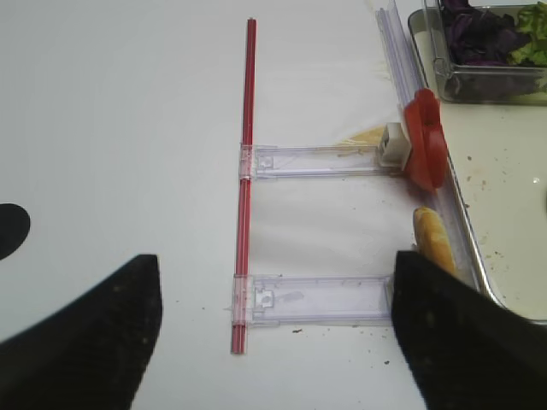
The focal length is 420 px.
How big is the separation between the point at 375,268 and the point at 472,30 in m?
0.28

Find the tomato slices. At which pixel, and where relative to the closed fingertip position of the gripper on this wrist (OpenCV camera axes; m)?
(425,141), offset (0.122, -0.064, 0.222)

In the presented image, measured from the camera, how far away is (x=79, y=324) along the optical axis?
0.262ft

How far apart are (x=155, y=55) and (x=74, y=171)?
6.99 inches

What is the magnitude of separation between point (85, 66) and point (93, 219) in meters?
0.22

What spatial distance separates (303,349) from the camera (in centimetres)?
31.3

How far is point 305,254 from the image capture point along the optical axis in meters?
0.35

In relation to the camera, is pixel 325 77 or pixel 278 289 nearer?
pixel 278 289

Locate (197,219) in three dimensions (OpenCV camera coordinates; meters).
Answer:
(-0.070, 0.031, 0.377)

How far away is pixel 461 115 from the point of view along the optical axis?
430 mm

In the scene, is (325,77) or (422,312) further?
(325,77)

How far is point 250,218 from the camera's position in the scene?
37.6 cm

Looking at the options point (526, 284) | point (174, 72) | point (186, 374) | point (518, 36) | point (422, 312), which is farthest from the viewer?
point (174, 72)

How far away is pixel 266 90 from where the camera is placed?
0.46 metres

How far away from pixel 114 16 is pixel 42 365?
571 mm

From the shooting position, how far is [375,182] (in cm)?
39.2

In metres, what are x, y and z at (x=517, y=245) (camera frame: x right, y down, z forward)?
(0.201, 0.050, 0.349)

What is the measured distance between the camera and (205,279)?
346mm
